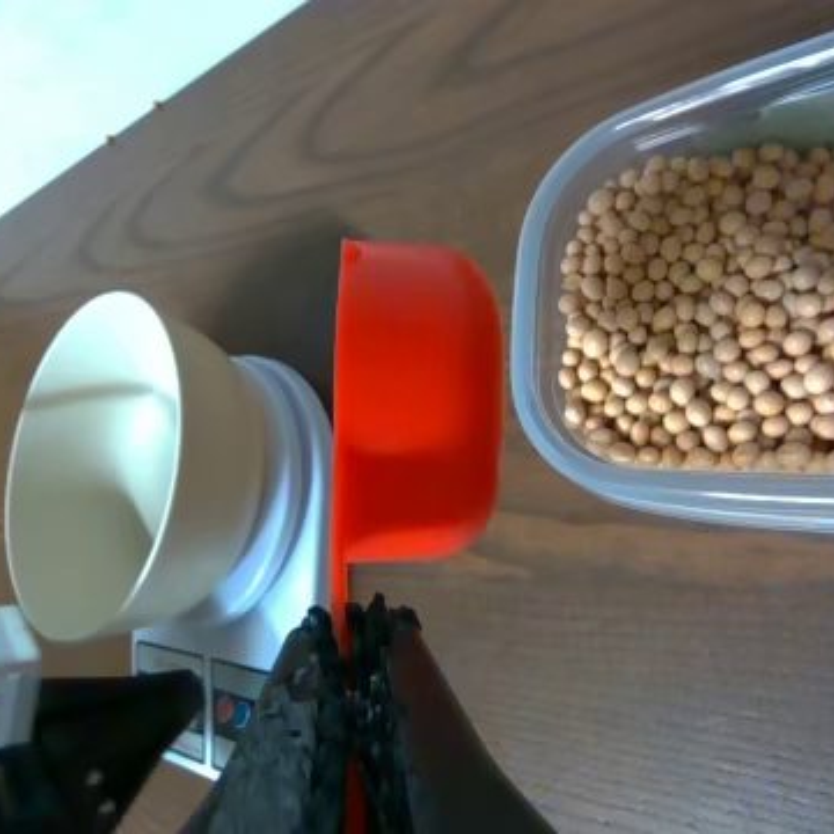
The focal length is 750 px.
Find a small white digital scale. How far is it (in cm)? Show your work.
Location: (223, 640)
Edges: (176, 763), (314, 392)
Apparent size = √((314 - 176)² + (763 - 392)²) = 396 px
Actual size ≈ 21.5 cm
Depth = focal length × actual size / apparent size = 750 × 21.5 / 396 = 40.7 cm
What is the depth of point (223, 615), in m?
0.370
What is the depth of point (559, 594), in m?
0.284
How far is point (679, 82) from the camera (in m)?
0.287
